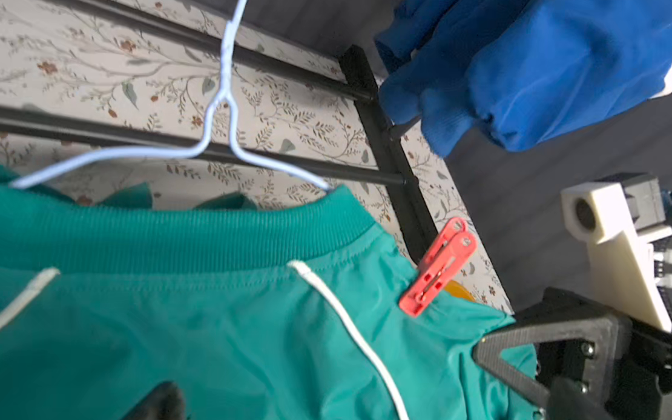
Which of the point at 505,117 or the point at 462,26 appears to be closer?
the point at 505,117

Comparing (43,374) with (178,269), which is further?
(178,269)

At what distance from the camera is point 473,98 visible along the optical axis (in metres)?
0.253

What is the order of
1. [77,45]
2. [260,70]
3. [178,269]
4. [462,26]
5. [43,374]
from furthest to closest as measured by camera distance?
[260,70] → [77,45] → [462,26] → [178,269] → [43,374]

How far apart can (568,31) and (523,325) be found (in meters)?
0.169

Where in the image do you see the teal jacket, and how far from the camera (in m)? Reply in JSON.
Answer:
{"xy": [158, 310], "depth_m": 0.183}

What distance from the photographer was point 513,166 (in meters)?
0.766

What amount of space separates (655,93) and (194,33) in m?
0.459

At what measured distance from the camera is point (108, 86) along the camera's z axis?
41.6 cm

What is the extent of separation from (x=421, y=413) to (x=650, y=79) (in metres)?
0.248

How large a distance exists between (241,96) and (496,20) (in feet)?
1.065

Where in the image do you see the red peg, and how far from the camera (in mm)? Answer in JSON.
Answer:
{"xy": [440, 266], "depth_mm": 228}

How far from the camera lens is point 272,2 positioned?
2.054 feet

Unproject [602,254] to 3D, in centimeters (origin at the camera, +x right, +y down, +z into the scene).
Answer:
(16.9, 2.6, 25.1)

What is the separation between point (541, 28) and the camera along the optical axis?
23.4 centimetres

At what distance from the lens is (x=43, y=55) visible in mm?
388

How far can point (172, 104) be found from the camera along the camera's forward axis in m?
0.454

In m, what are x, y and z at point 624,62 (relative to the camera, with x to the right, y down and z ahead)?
(0.179, -0.086, 0.235)

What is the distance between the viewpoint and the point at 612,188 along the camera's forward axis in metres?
0.231
